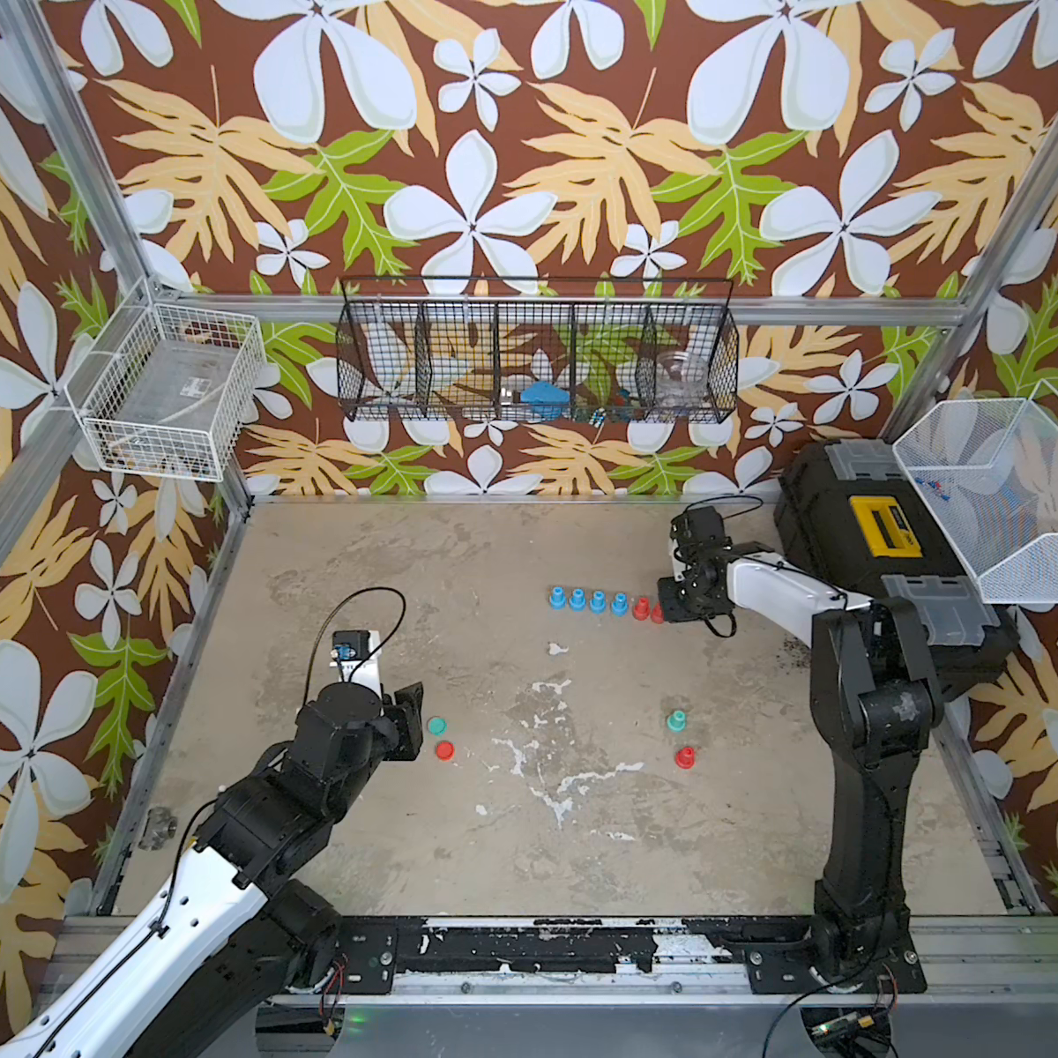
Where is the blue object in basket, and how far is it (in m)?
(544, 398), 0.964 m
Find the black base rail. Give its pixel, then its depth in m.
(762, 955), 0.757 m
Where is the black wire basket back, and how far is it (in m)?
(438, 351), 1.002 m
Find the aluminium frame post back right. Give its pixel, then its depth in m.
(987, 288), 0.911 m
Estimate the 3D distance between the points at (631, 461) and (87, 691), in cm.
92.3
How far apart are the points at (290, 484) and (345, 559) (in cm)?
23.0
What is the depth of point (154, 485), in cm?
99.3
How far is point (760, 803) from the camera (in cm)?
87.8
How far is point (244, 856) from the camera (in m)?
0.50
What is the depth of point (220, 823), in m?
0.52
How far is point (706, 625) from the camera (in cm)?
91.6
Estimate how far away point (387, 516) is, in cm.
121.7
